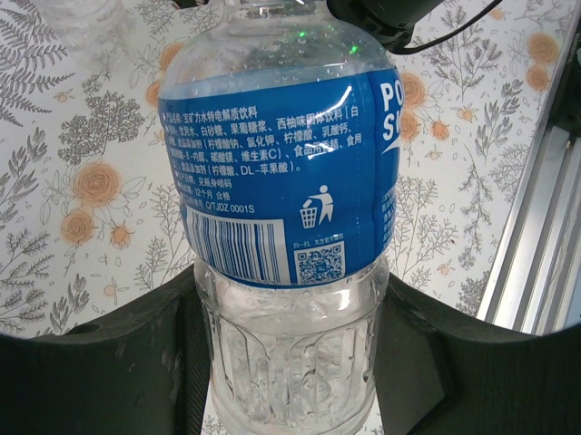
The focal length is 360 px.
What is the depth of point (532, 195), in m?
0.374
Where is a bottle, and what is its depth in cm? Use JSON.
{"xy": [281, 100], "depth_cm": 6.7}
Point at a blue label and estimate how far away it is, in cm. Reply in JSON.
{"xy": [285, 171], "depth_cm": 7.1}
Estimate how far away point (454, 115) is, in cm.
38.0
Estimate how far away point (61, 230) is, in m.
0.313
